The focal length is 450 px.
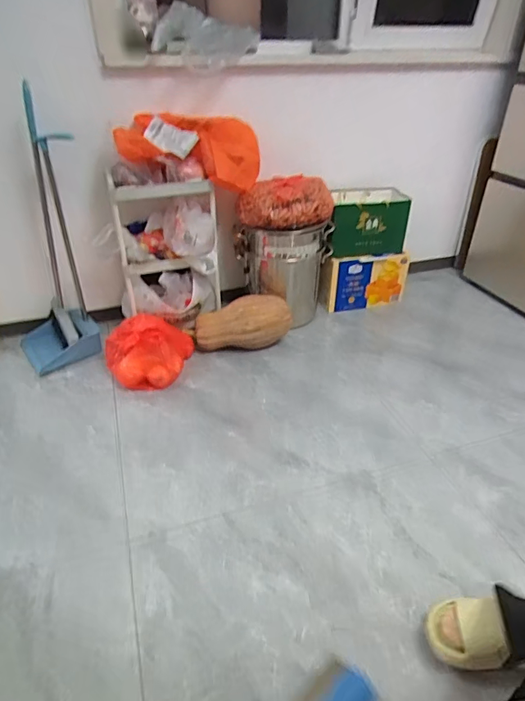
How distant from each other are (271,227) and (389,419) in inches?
26.97

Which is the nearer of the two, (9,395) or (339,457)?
(339,457)

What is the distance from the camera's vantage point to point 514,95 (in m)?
1.493

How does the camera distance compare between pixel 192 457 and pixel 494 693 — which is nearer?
pixel 494 693

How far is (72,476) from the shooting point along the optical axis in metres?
1.120

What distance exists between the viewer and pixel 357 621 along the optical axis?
0.843 m

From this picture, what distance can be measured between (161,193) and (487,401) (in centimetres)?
114.4

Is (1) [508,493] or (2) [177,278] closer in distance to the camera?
(1) [508,493]

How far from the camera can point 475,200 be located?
69.91 inches

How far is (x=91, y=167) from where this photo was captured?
1208mm

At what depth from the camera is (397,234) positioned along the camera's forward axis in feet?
5.351

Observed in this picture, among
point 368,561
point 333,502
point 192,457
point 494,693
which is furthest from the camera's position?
point 192,457

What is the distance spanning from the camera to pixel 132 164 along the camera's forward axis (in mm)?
1245

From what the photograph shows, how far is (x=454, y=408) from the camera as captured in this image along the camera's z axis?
4.369ft

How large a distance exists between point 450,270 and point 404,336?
0.564m

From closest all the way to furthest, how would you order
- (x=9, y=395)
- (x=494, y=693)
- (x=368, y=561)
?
1. (x=494, y=693)
2. (x=368, y=561)
3. (x=9, y=395)

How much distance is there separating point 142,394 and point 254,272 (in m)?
0.575

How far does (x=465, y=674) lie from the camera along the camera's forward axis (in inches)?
29.96

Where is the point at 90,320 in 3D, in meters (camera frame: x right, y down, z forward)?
(-0.599, -0.105, 1.562)

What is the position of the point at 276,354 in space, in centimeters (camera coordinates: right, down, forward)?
(4.6, 1.2, 151.1)

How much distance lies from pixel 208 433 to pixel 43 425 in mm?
463

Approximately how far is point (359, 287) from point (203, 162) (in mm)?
738

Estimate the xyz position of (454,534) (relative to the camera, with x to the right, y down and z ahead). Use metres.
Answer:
(0.422, 0.405, 0.985)
